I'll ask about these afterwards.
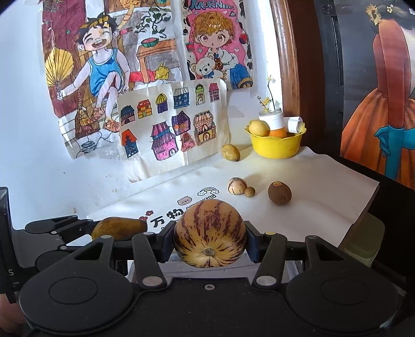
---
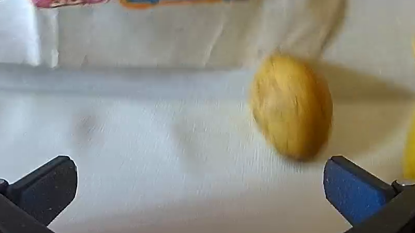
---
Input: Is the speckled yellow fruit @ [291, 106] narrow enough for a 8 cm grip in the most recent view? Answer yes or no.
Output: Yes
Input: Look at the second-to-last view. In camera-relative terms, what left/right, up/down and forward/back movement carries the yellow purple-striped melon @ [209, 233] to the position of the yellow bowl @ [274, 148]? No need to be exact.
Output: Right by 21 cm, up by 13 cm, forward by 48 cm
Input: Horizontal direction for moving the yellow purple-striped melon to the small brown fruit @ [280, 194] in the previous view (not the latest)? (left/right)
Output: Right
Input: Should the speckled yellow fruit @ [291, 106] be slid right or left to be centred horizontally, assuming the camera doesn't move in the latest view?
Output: Left
